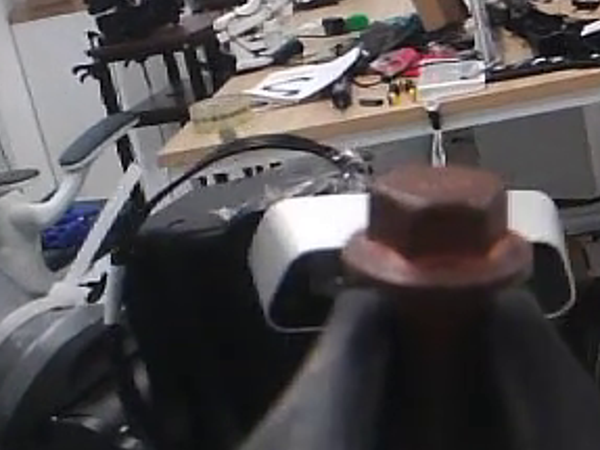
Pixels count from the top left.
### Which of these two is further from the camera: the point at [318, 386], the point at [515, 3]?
The point at [515, 3].

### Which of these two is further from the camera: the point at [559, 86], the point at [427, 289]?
The point at [559, 86].

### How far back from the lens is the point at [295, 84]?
2.16 m.

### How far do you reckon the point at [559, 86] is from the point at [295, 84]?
0.63 m.

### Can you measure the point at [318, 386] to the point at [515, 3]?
2.22 m.

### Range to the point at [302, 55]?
2.47 m.

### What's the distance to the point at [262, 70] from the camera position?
2.47 m.

